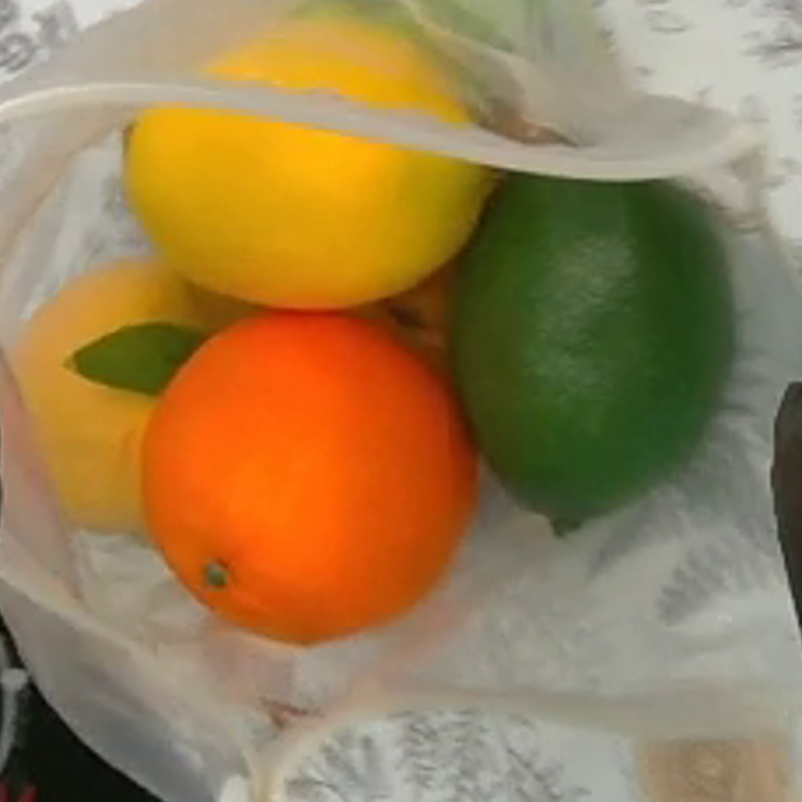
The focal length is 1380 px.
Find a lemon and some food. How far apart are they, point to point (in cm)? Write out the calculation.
Lemon: at (274, 215), depth ≈ 29.0 cm
Food: at (313, 478), depth ≈ 28.6 cm
Difference across the image ≈ 5.5 cm
Depth difference = 29.0 − 28.6 = 0.4 cm
Straight-line distance = √(difference across the image² + depth difference²) = √(5.5² + 0.4²) = 5.5 cm
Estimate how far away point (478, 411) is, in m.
0.303
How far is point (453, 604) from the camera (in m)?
0.376
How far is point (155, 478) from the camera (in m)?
0.303
